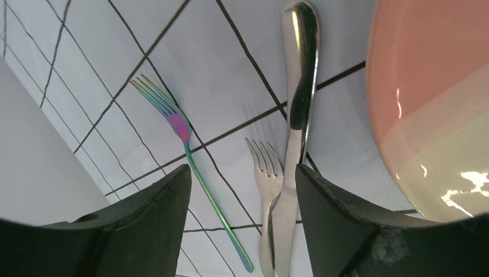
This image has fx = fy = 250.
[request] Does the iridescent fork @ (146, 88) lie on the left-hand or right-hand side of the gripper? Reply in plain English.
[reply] That's left.
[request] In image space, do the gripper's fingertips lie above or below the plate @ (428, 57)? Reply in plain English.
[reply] In the photo, the gripper's fingertips are below the plate @ (428, 57).
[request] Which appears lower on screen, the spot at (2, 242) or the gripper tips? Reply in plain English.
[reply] In the photo, the spot at (2, 242) appears lower than the gripper tips.
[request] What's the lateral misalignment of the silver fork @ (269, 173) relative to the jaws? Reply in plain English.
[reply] It comes to 0.7 inches to the right.
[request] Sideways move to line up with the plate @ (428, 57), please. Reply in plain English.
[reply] Looks like 2.8 inches to the right.
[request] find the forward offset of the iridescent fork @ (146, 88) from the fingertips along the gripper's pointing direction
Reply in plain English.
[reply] Approx. 3.0 inches.
